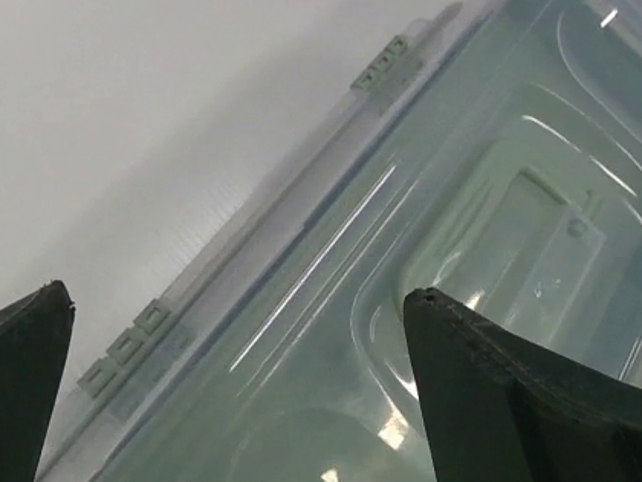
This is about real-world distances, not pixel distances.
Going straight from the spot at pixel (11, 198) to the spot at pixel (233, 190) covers 16 cm.
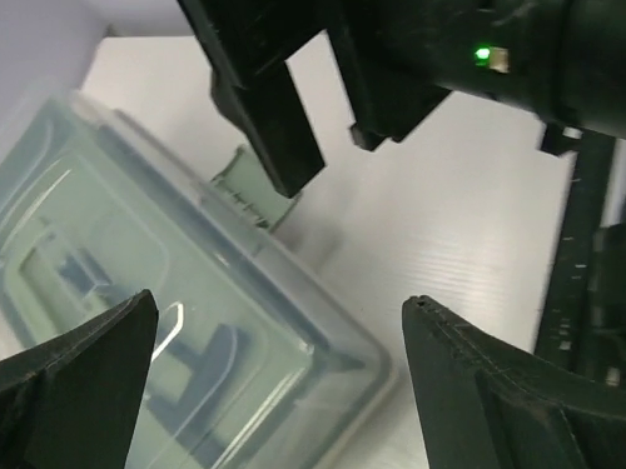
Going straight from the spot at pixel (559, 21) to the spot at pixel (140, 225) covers 33 cm.
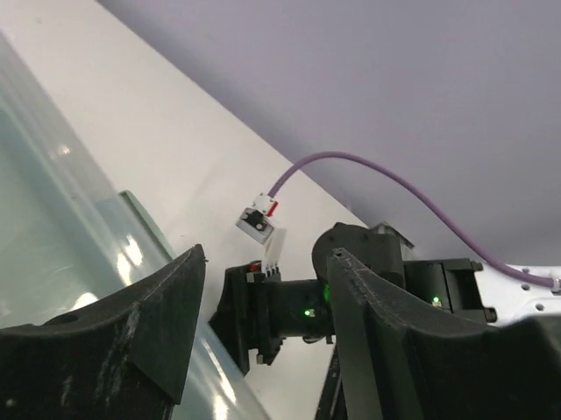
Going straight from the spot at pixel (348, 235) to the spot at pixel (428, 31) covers 38 cm.
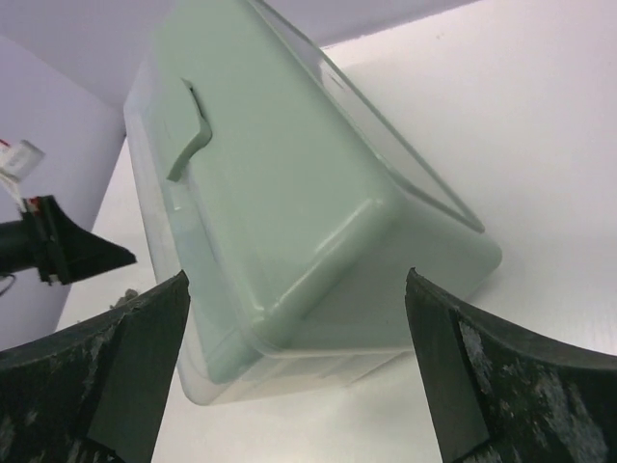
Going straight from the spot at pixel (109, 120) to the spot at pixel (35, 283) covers 39 cm.
